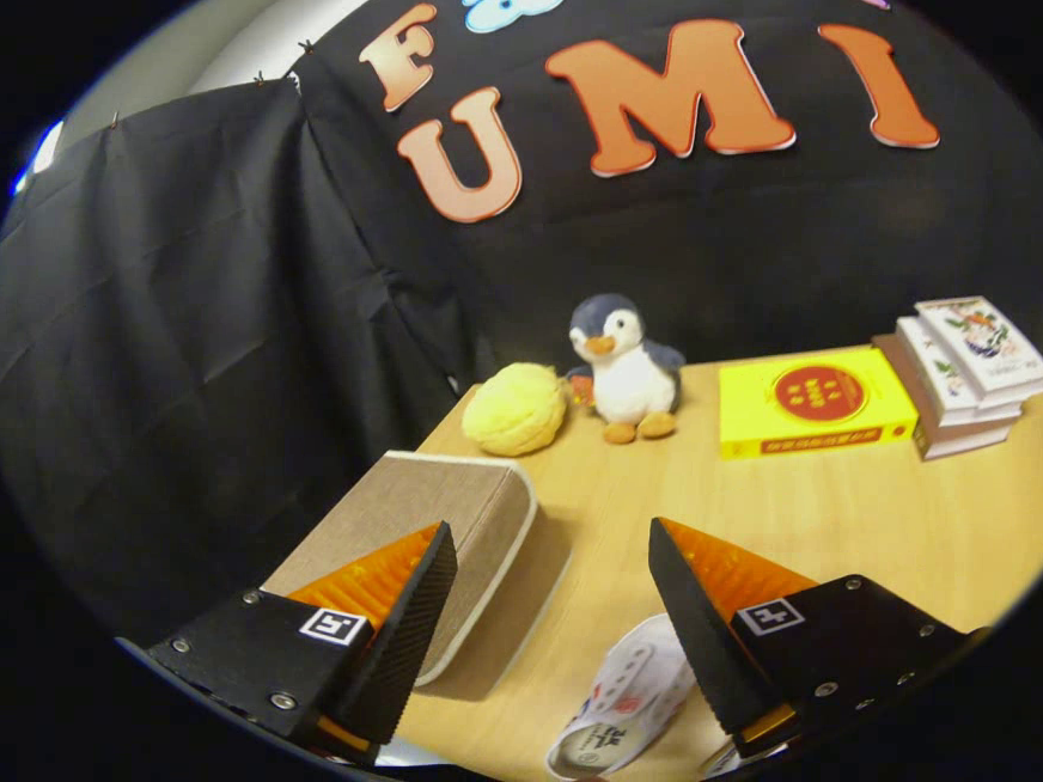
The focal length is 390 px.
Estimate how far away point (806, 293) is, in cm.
56.8
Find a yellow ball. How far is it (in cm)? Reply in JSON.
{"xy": [516, 408], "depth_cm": 55.5}
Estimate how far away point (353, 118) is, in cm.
75.8
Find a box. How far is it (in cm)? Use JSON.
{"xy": [434, 509], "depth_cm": 30.3}
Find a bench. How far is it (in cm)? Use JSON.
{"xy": [845, 518], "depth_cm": 29.1}
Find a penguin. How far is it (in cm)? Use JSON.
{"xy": [623, 368], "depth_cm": 52.5}
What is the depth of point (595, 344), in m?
0.510
